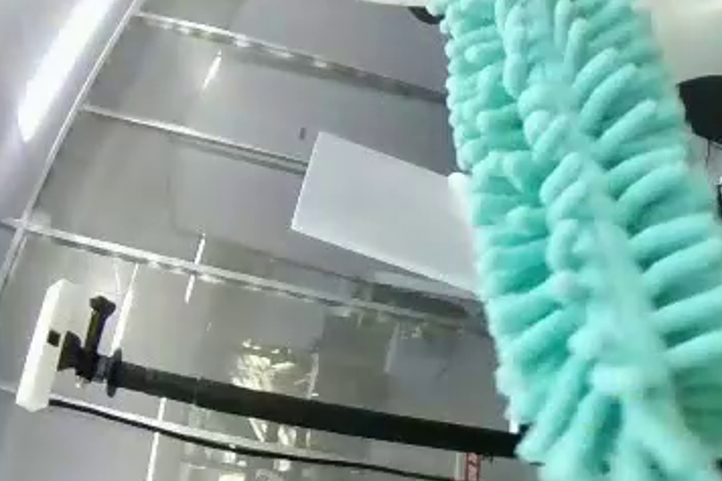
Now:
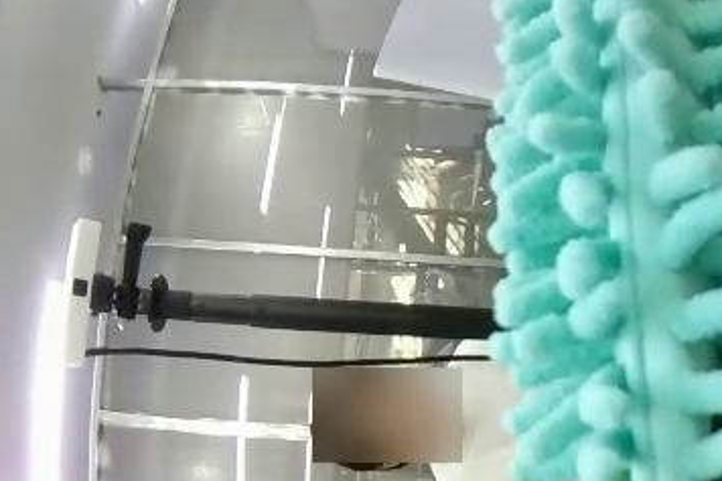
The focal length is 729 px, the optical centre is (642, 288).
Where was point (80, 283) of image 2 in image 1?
[54, 334]
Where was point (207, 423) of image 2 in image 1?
out of view
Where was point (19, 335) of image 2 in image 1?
out of view
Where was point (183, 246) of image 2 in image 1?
hidden
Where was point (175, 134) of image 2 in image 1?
[38, 283]
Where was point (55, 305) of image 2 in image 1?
out of view
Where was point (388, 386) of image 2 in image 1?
out of view
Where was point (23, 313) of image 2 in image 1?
out of view
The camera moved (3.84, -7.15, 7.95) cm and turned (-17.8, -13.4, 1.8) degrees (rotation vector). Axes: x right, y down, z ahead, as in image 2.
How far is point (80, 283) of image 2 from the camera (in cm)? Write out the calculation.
Match in image 1: (54, 334)
Lens distortion: too large to triangulate
Estimated depth ≈ 30.1 cm
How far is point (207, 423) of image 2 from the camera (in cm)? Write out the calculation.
Match in image 1: out of view, so can't triangulate
Estimated depth ≈ 218.6 cm
